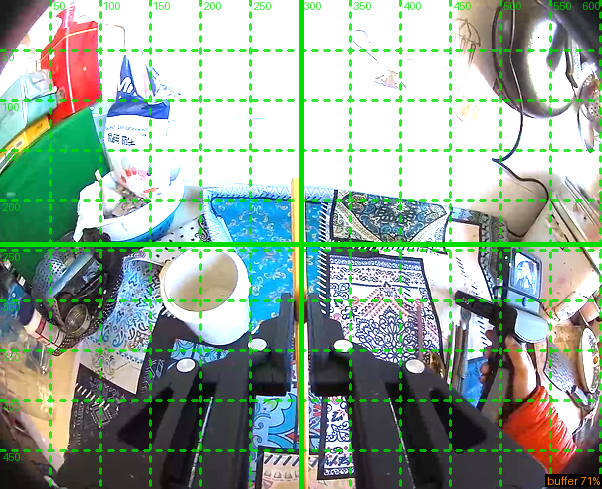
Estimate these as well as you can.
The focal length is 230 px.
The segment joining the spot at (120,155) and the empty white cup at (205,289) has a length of 23.5 centimeters.
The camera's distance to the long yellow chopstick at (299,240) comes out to 12.5 centimeters.
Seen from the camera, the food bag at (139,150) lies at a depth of 24.1 centimeters.
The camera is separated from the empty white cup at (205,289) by 26.2 centimeters.
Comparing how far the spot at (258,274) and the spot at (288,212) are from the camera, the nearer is the spot at (258,274).
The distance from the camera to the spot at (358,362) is 7.1 centimeters.
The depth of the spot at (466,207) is 38.7 centimeters.
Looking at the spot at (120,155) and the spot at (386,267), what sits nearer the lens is the spot at (120,155).
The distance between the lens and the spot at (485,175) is 32.7 centimeters.
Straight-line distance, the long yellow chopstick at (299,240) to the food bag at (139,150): 27.9 centimeters.
